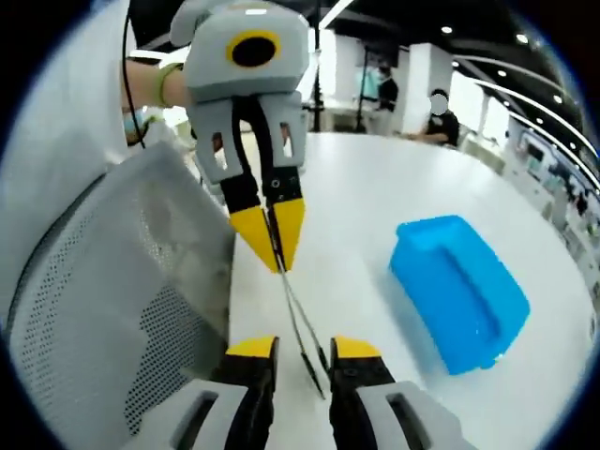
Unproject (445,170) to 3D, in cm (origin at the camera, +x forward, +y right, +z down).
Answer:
(48.3, 45.8, -22.2)

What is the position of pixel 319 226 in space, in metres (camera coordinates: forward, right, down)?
(0.270, 0.023, -0.018)

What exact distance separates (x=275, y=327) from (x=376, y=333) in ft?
0.307

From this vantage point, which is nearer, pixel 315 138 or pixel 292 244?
pixel 292 244

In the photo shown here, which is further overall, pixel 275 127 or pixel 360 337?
pixel 360 337

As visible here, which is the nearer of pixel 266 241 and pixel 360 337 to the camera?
pixel 266 241

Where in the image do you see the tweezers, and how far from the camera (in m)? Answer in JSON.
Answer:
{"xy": [306, 356], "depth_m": 0.146}

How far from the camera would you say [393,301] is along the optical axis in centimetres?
18.3

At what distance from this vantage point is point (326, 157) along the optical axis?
1.557 ft

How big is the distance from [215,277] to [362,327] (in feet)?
0.568

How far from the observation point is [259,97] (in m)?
0.110

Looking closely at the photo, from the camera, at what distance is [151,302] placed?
0.148 metres

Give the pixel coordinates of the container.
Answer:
(469, 300)

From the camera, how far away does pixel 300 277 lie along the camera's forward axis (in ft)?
0.682

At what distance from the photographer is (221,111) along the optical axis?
104 millimetres

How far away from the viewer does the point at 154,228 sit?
0.543 feet

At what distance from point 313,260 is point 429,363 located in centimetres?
17.0

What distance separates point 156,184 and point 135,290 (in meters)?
0.112

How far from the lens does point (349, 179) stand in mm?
380
